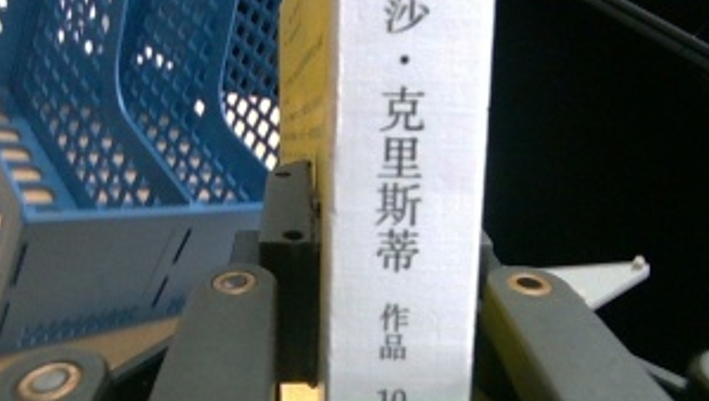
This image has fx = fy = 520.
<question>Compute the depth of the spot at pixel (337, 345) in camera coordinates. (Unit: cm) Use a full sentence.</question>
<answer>The camera sees the spot at pixel (337, 345) at a depth of 6.7 centimetres.</answer>
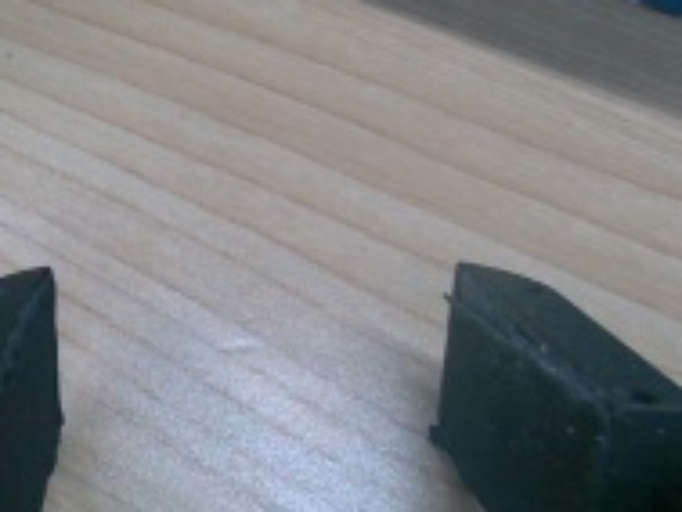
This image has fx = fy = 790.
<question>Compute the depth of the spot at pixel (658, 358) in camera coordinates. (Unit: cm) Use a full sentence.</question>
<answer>The camera sees the spot at pixel (658, 358) at a depth of 12.2 centimetres.</answer>
